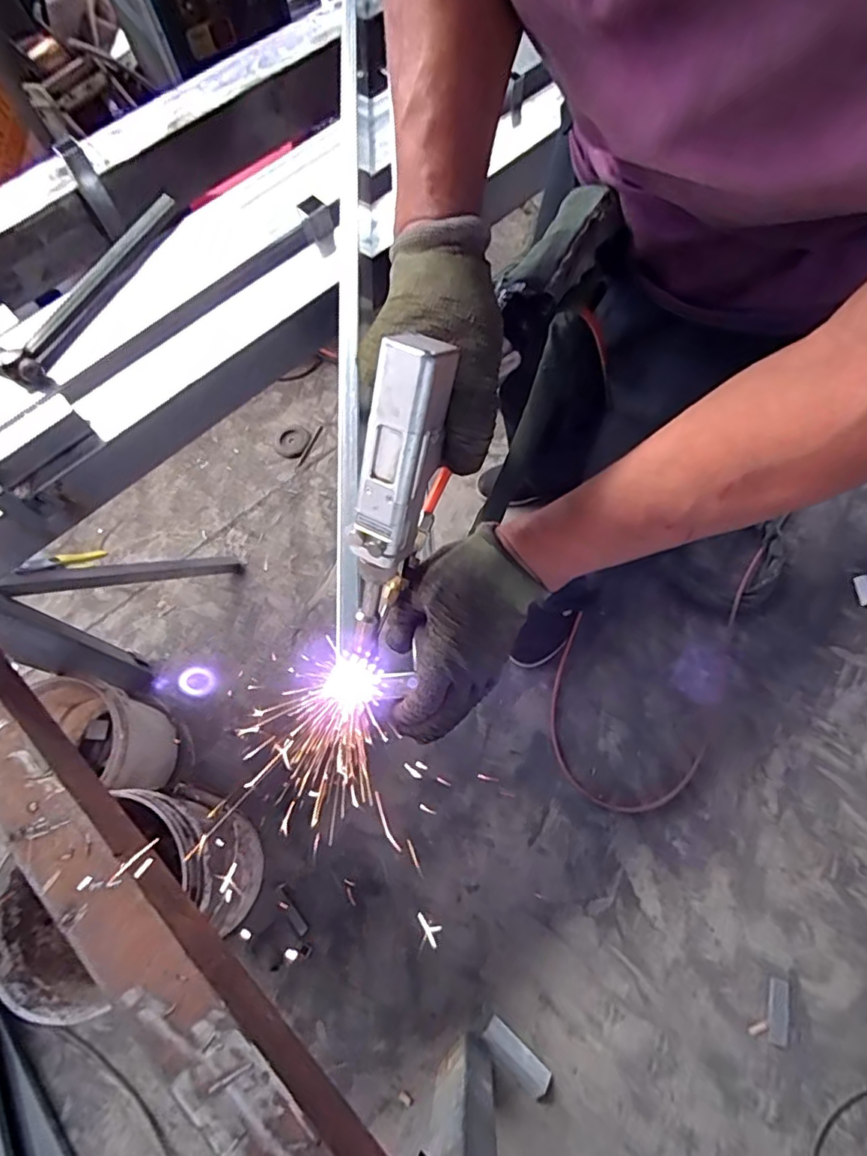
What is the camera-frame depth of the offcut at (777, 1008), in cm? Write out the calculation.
Edges: (780, 977), (778, 1047)
Physical span parallel to the image plane ≈ 12.6 cm
Span in the image = √((780 - 778)² + (1047 - 977)²) = 70 px
Focal length ≈ 580 px
Distance = focal length · physical span / span in the image = 580 · 12.6 / 70 = 104.4 cm
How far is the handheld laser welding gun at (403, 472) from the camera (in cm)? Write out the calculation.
Edges: (423, 335), (369, 649)
Physical span parallel to the image plane ≈ 20.1 cm
Span in the image = √((423 - 369)² + (649 - 335)²) = 319 px
Distance = focal length · physical span / span in the image = 580 · 20.1 / 319 = 36.5 cm
